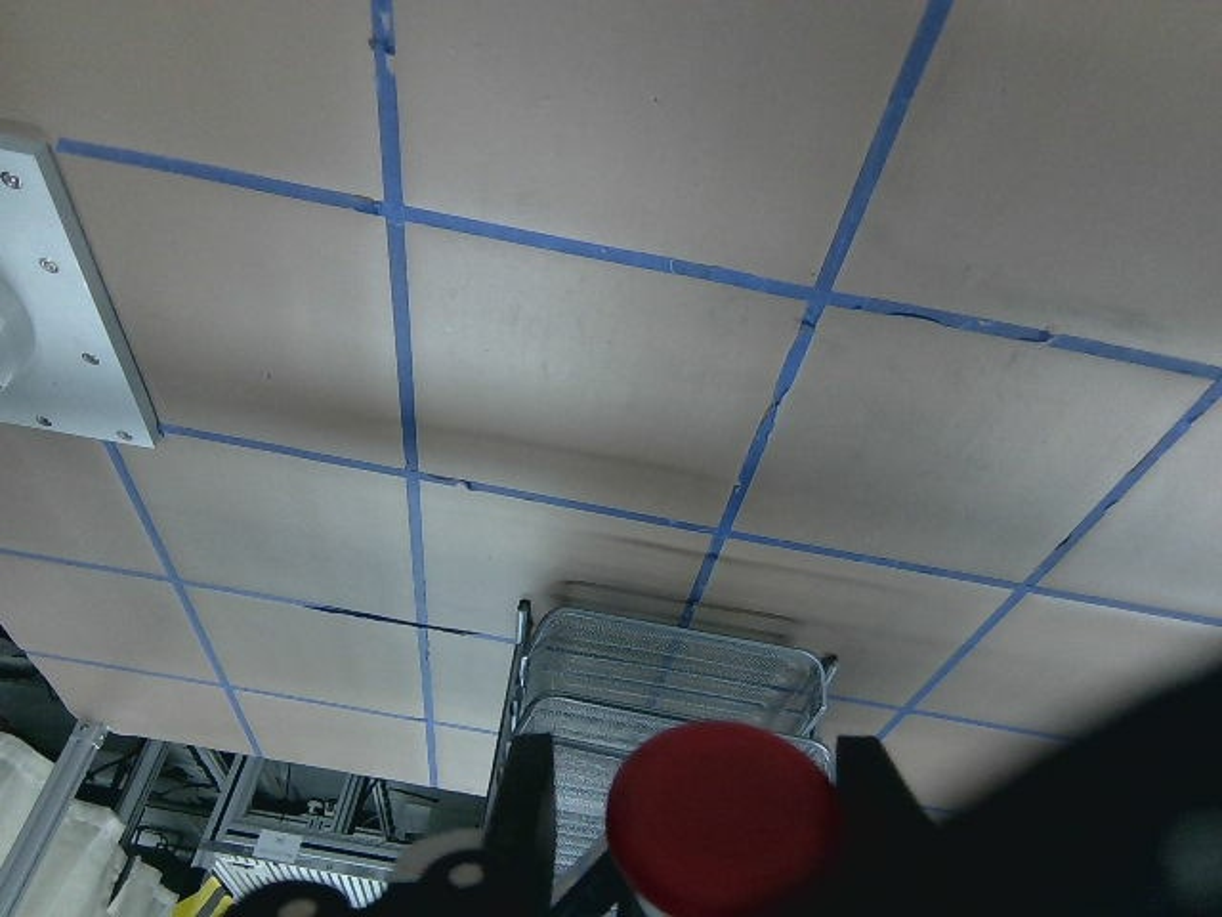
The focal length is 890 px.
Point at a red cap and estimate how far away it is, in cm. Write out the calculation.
Location: (722, 816)
Endpoints: (608, 819), (839, 819)
Size in pixels = 839 - 608 = 231 px
Actual size ~ 3.4 cm
Distance from the camera = focal length * actual size / size in pixels = 890 * 3.4 / 231 = 13.1 cm
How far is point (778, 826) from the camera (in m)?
0.13
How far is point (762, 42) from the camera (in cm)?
39.1
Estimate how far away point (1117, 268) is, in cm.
45.6
